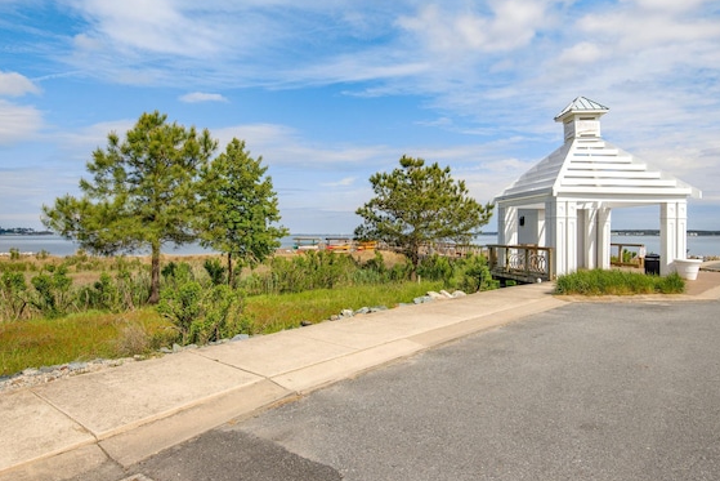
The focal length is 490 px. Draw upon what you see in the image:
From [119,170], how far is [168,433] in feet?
41.7

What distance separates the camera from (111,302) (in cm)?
1318

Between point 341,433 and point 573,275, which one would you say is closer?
point 341,433

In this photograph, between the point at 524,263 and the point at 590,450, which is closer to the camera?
the point at 590,450

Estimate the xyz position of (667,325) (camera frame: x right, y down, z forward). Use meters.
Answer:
(5.28, 1.46, 8.28)

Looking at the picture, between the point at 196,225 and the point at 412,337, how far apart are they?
991 cm

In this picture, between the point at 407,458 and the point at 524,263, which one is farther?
the point at 524,263

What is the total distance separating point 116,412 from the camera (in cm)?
430

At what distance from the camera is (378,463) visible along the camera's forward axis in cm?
345

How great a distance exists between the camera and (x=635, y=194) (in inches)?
589

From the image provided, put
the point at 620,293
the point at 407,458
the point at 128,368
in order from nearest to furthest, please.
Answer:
1. the point at 407,458
2. the point at 128,368
3. the point at 620,293

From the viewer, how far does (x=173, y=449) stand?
3737mm

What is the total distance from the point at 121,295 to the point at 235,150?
577 centimetres

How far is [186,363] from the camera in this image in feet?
19.2

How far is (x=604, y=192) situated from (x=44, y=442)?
49.8ft

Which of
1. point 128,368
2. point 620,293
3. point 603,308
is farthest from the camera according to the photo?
point 620,293

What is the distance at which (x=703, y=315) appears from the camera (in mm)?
9333

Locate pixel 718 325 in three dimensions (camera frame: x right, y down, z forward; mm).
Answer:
(6162, 1464, 8300)

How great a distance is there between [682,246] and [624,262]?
5996mm

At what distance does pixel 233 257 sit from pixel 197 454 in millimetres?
13080

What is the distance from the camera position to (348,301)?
41.3ft

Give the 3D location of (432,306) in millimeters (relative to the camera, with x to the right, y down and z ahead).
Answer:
(1508, 1372, 10138)

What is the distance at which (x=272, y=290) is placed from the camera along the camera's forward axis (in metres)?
16.1
